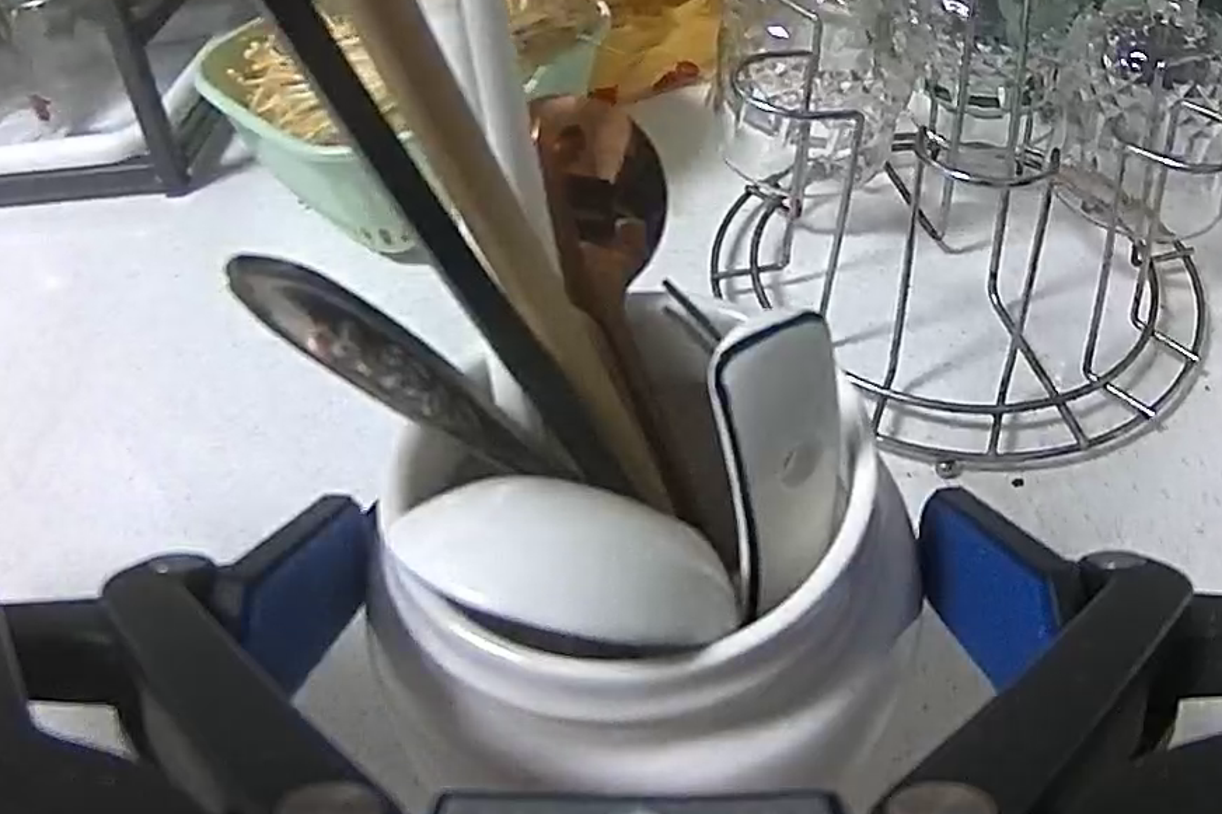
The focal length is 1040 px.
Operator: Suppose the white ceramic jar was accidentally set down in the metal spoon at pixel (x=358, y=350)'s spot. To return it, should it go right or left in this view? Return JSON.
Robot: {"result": "right"}
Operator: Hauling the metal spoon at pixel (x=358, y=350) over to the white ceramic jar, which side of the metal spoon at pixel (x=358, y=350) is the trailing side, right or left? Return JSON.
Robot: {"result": "left"}
